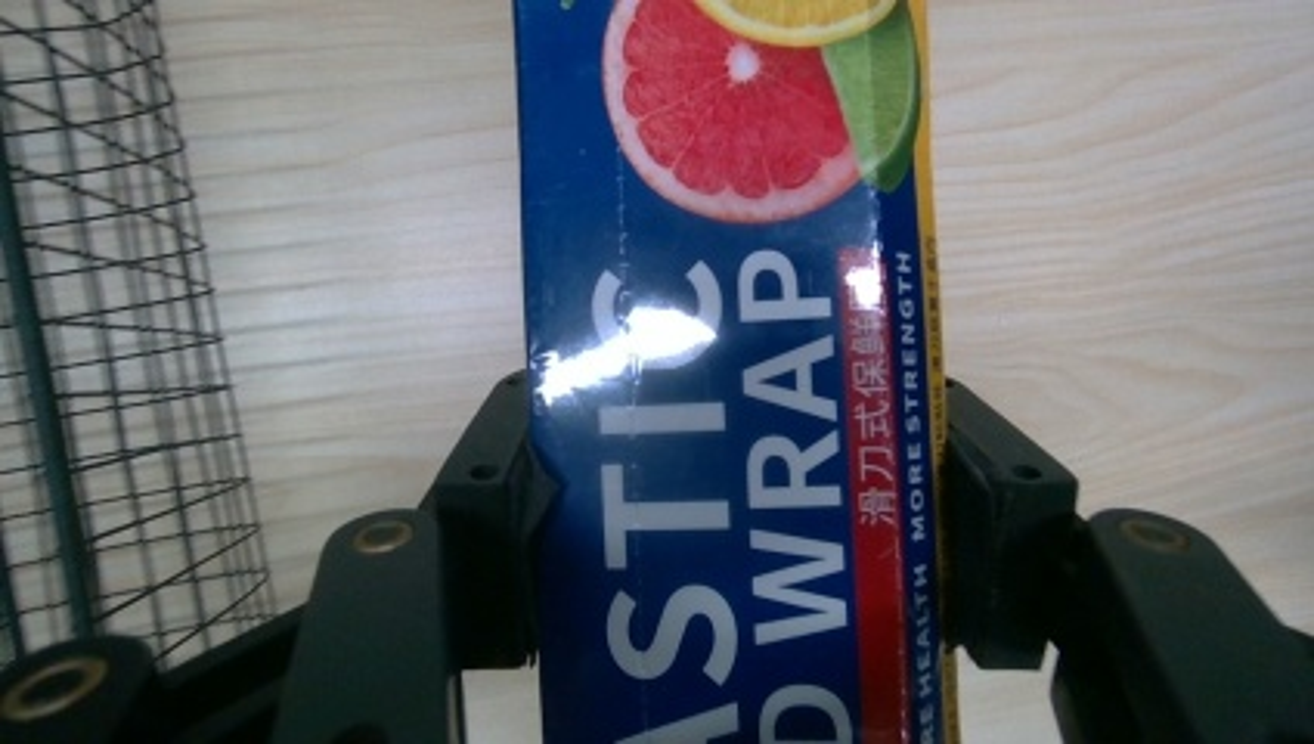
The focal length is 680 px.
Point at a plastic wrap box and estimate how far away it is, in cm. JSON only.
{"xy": [720, 385], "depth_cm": 7.8}
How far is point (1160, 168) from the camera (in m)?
0.270
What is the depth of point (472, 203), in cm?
22.9
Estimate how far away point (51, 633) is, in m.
0.215
